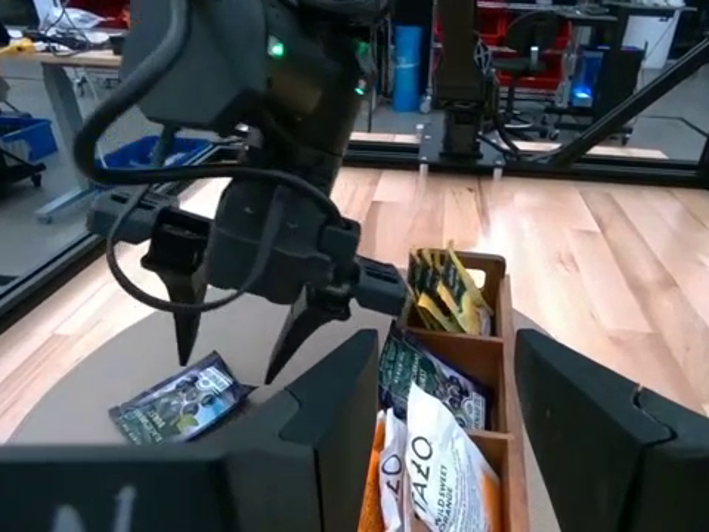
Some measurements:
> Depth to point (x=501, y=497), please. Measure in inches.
I'd estimate 8.4 inches.
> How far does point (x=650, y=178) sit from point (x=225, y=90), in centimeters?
Just about 65.9 centimeters.
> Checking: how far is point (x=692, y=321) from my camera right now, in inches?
14.9 inches, roughly.
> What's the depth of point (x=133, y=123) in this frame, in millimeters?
Roughly 3560 millimeters from the viewpoint.
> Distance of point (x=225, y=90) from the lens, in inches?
Close to 7.6 inches.
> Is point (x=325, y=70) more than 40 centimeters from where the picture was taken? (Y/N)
N
